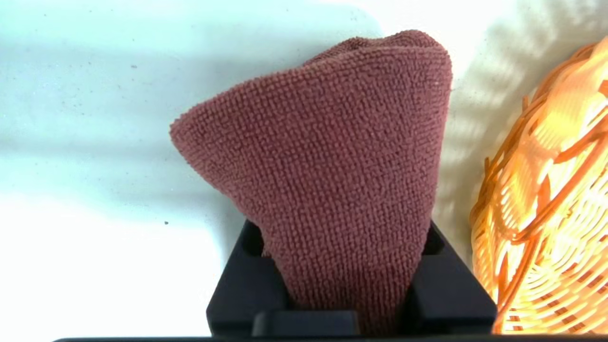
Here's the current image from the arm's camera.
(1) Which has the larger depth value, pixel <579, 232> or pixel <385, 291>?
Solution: pixel <579, 232>
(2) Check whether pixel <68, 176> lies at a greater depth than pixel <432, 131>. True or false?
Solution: true
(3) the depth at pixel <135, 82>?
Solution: approximately 113 mm
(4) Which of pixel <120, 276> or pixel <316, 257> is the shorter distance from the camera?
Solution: pixel <316, 257>
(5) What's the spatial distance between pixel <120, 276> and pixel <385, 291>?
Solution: approximately 123 mm
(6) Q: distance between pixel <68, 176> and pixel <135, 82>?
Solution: approximately 48 mm
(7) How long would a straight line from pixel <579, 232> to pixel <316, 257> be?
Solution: approximately 143 mm
